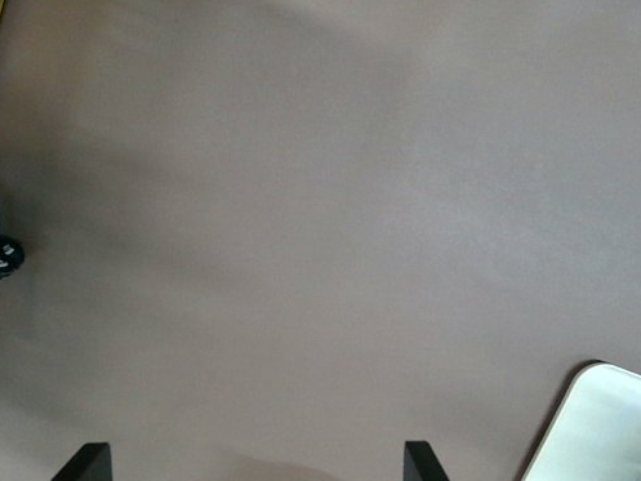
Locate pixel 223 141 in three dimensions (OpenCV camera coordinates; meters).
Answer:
(-0.098, -0.099, 0.510)

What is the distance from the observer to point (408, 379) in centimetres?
53.3

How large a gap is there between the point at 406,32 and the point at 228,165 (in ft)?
0.711

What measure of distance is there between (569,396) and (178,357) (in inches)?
16.63

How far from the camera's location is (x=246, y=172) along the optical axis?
0.513 meters

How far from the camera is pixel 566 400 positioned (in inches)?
20.68

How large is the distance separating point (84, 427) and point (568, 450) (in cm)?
53.7

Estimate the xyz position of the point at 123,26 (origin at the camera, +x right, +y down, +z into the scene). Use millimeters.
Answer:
(-194, -210, 501)

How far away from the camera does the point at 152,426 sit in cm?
54.5

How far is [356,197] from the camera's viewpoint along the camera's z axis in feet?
1.689

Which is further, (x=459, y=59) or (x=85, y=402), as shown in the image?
(x=85, y=402)

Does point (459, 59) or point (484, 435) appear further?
point (484, 435)

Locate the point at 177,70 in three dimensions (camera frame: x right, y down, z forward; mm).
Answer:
(-142, -168, 504)

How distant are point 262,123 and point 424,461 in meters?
0.432

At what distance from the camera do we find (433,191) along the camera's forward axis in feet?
1.681

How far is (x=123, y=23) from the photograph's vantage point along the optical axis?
501 mm

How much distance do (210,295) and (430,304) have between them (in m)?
0.232

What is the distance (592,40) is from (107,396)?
62.0 cm

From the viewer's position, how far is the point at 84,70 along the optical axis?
505mm

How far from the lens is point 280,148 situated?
1.674ft
